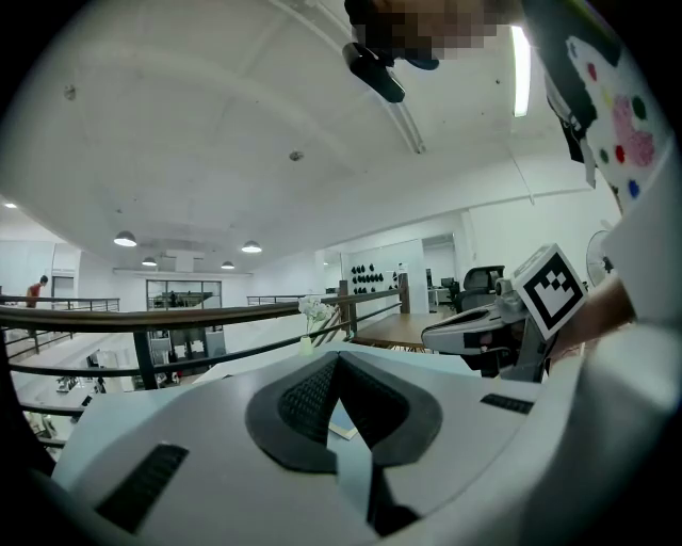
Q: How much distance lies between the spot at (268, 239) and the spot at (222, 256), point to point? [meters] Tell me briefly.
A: It's about 1.95 metres.
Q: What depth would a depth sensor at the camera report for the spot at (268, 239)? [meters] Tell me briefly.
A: 4.80 metres or so.
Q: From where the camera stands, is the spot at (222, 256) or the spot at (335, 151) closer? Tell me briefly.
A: That's the spot at (335, 151).
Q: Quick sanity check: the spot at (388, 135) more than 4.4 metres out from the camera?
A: no
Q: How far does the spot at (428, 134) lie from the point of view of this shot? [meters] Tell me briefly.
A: Somewhere near 1.92 metres.
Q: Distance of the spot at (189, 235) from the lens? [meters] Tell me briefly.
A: The spot at (189, 235) sits about 3.79 metres away.
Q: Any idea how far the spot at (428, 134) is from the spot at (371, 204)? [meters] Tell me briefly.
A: 1.58 metres
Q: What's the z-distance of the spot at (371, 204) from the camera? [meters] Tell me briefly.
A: About 2.90 metres.
